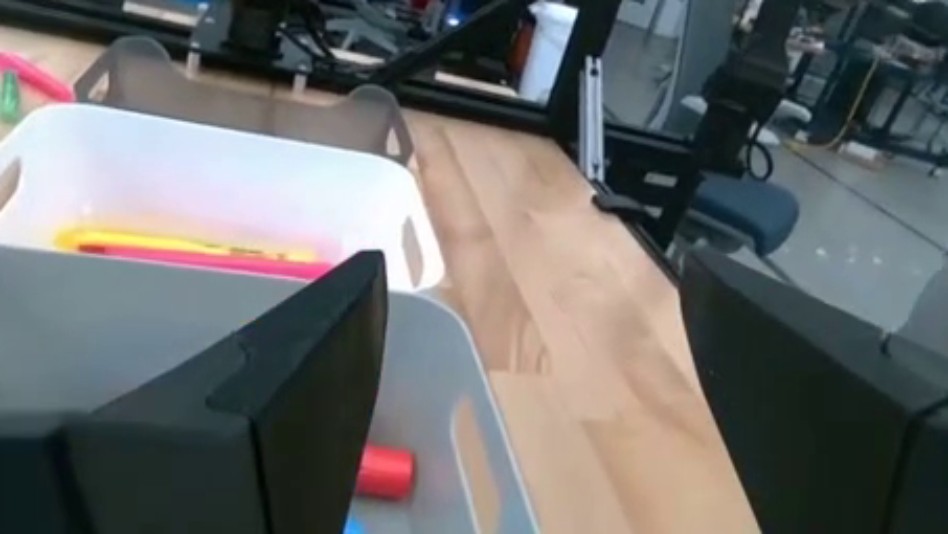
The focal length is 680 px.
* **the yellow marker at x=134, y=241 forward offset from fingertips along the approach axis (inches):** 9.4
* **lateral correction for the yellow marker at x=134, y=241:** left
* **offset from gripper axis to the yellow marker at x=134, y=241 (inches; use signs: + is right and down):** -7.9, 4.4
